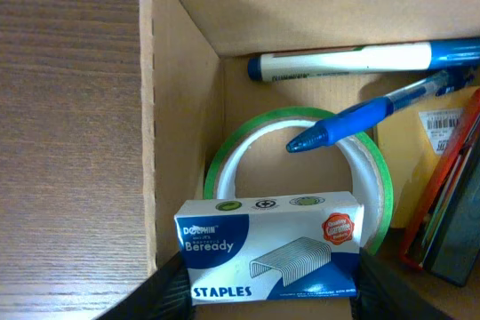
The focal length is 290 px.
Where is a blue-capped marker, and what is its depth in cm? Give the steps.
Position in the image: (433, 54)
Endpoints: (378, 44), (380, 71)
Size in the image = √((380 − 378)² + (71 − 44)²) = 27 px
Real size ≈ 1.4 cm
Distance from the camera = focal length × real size / size in the image = 290 × 1.4 / 27 = 15.0 cm
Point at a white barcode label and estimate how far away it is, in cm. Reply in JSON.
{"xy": [439, 120], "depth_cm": 16.3}
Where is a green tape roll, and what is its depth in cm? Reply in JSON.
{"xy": [372, 180], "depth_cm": 14.1}
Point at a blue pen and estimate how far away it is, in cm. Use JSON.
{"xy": [360, 116], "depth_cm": 12.3}
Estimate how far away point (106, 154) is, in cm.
19.1
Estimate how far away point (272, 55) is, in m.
0.169
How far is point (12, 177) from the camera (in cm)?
19.3
